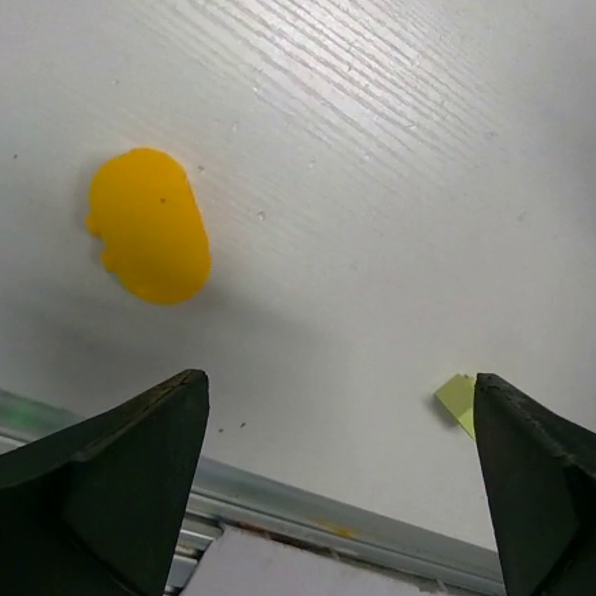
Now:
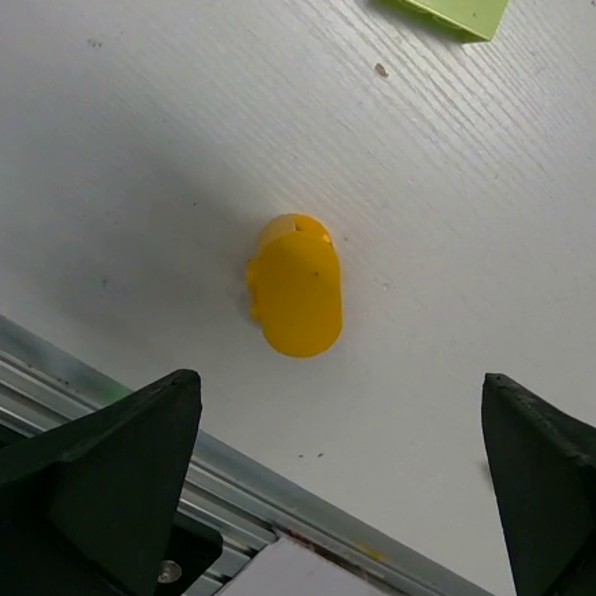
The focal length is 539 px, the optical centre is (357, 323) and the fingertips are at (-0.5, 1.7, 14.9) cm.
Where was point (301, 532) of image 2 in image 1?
[252, 522]
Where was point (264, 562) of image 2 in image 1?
[214, 562]
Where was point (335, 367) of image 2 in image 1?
[219, 310]
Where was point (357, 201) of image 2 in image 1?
[202, 122]
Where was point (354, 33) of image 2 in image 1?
out of view
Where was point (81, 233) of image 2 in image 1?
out of view
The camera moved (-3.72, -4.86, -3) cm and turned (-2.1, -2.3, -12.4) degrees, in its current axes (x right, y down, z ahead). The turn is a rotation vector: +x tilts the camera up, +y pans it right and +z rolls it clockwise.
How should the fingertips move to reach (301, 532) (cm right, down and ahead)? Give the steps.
In image 1: (252, 522)
Lens distortion: small
With the camera's turn undone = (252, 522) rotated by (2.1, 2.3, 12.4) degrees = (238, 474)
Shift in x = 238 - 301 = -63 px
Pixels from centre = 238 - 357 = -119 px
Depth = (focal length * move right - pixels from centre * move ahead) / shift = (539 * (-3.72) - (-119) * (-3)) / (-63) = (-2005.08 - 357) / (-63) = -2362.08 / (-63) = 37.5 cm
Right of the camera = (x - centre x) * depth / focal length = (301 - 357) * 37.5 / 539 = -3.9 cm
Down from the camera = (y - centre y) * depth / focal length = (532 - 323) * 37.5 / 539 = 14.5 cm
Offset = (right, down, depth) - fingertips = (-3.9, 14.5, 37.5) - (-0.5, 1.7, 14.9) = (-3.4, 12.8, 22.6) cm
Between the fingers? no
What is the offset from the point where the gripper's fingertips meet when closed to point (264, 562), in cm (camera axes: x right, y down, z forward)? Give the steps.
In image 1: (214, 562)
Lens distortion: small
With the camera's turn undone = (214, 562) rotated by (2.1, 2.3, 12.4) degrees = (194, 504)
Shift in x = 194 - 264 = -70 px
Pixels from centre = 194 - 357 = -163 px
Depth = (focal length * move right - pixels from centre * move ahead) / shift = (539 * (-3.72) - (-163) * (-3)) / (-70) = (-2005.08 - 489) / (-70) = -2494.08 / (-70) = 35.6 cm
Right of the camera ≈ -6.2 cm
Down from the camera ≈ 16.0 cm
Offset = (right, down, depth) - fingertips = (-6.2, 16.0, 35.6) - (-0.5, 1.7, 14.9) = (-5.7, 14.3, 20.7) cm
Between the fingers? no
